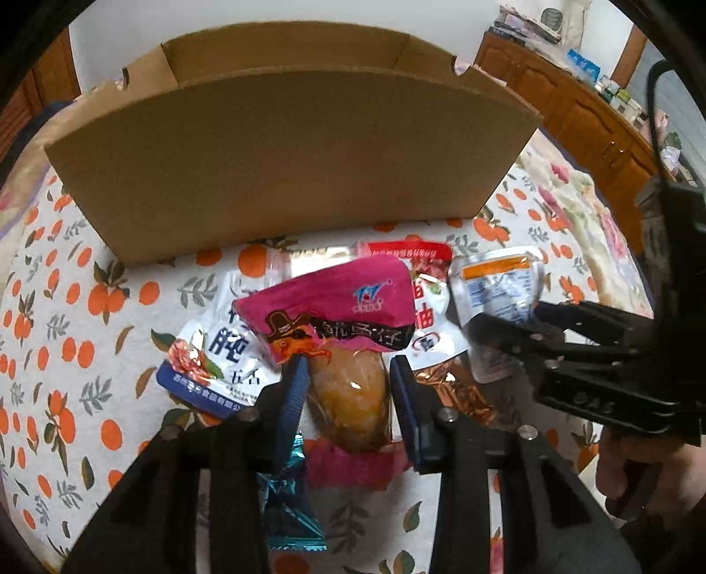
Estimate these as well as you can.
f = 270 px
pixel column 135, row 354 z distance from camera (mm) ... 133
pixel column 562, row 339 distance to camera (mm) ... 112
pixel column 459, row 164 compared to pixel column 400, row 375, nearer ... pixel column 400, row 375
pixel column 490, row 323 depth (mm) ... 148
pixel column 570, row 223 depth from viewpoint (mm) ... 308
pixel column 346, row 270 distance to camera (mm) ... 98
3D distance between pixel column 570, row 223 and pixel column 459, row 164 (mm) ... 305
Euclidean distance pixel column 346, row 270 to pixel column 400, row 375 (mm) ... 45
